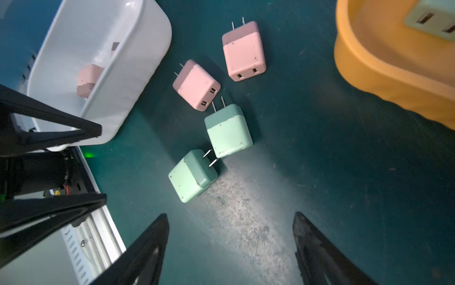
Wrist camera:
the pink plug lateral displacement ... 233 mm left
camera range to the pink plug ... 260 mm
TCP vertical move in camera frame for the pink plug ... Up
